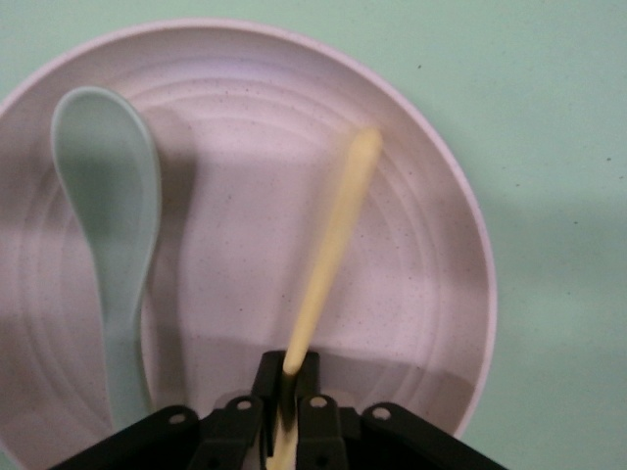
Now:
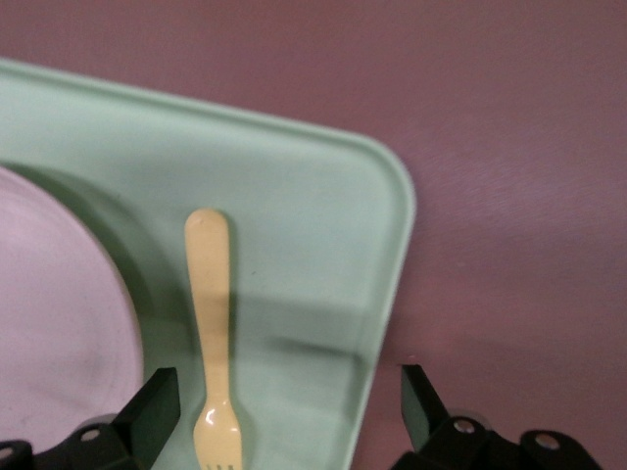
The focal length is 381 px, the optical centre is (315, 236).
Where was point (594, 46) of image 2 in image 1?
out of view
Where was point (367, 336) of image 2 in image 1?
out of view
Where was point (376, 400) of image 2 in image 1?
out of view
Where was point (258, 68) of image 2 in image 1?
out of view
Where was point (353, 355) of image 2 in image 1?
out of view
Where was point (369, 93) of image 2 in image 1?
out of view
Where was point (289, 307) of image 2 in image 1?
out of view
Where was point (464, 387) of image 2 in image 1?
out of view
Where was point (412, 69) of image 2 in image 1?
out of view
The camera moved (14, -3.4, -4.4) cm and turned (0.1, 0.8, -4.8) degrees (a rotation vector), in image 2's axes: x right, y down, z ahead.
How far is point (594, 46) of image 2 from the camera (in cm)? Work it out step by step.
Same point in image 1: out of view, so can't triangulate
Depth ≈ 16.7 cm
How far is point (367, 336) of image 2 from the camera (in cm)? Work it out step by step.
Same point in image 1: out of view, so can't triangulate
Depth ≈ 18.8 cm
